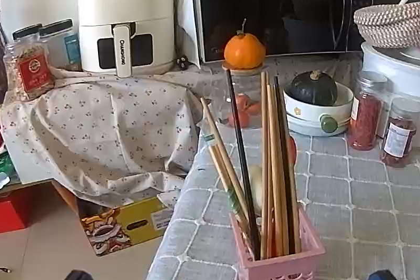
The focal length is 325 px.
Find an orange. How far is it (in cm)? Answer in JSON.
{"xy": [244, 52], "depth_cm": 58.8}
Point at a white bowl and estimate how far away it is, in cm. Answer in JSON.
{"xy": [311, 112], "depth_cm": 60.3}
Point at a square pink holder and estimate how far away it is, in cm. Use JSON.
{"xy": [278, 267], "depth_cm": 28.8}
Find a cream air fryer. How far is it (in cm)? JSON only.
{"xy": [125, 14], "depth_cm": 62.1}
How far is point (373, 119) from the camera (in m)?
0.561
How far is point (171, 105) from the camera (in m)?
0.715
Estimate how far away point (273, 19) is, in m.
0.673
